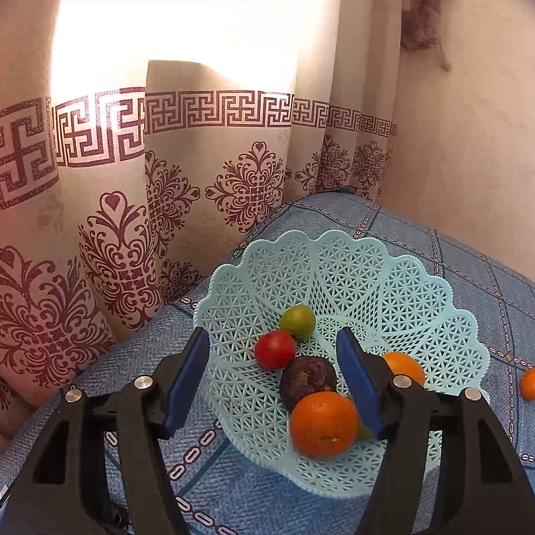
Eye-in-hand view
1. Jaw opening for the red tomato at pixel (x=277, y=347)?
approx. 2.8 cm
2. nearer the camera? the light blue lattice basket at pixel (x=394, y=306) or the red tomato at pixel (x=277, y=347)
the red tomato
